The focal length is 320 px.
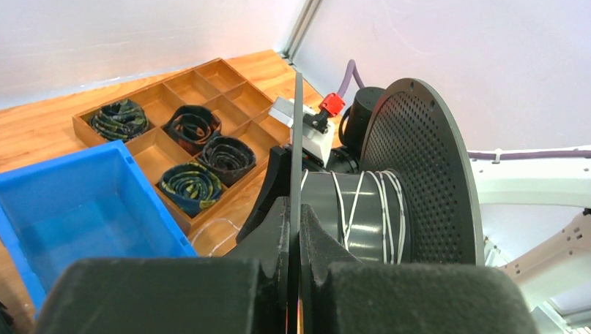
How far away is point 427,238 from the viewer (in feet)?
0.458

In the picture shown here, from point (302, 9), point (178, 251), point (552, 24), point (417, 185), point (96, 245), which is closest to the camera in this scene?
point (417, 185)

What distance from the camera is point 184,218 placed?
0.471 m

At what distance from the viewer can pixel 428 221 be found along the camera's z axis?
0.460 ft

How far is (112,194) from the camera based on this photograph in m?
0.489

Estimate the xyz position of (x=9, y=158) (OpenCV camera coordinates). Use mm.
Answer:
(-424, -13, 465)

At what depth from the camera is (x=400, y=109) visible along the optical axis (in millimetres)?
176

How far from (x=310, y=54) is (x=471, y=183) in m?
0.917

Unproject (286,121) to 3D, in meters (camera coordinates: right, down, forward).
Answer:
(-0.009, -0.045, 0.318)

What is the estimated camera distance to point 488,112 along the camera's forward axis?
71.7 cm

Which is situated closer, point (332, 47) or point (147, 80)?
point (147, 80)

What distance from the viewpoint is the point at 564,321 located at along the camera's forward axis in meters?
0.726

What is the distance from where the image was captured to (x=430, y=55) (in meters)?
0.749

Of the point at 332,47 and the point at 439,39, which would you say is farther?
the point at 332,47

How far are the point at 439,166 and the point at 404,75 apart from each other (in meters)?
0.745

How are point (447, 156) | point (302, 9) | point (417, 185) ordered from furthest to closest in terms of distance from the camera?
point (302, 9)
point (417, 185)
point (447, 156)

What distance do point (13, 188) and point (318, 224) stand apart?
414 millimetres

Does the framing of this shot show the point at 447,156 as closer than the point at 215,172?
Yes

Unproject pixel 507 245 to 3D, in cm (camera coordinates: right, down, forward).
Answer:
(54.8, 20.5, 80.8)

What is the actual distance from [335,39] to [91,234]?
75.6 centimetres

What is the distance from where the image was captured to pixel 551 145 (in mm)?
664

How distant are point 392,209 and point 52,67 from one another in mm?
612

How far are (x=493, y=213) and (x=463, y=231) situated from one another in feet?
2.687
